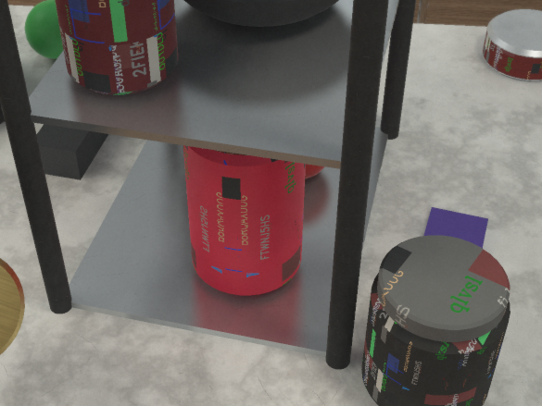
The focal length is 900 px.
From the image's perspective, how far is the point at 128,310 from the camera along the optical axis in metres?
0.654

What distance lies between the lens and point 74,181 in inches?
30.27

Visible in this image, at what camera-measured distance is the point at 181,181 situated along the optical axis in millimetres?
761

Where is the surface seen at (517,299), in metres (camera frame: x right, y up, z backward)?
(0.182, -0.071, -0.674)

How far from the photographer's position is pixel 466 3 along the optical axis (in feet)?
8.797

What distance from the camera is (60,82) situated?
0.568m

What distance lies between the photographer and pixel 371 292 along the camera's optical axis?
0.566 m

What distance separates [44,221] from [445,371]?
10.89 inches

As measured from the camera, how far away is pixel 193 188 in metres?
0.612

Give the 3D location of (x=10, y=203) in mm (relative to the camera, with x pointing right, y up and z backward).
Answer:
(-220, 0, -748)

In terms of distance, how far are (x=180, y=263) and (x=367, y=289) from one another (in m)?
0.144

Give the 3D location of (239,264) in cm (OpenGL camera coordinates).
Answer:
(-2.2, -4.3, -63.6)

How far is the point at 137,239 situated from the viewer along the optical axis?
2.324 ft

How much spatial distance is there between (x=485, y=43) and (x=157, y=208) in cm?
38.3

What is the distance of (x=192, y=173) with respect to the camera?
0.603 meters
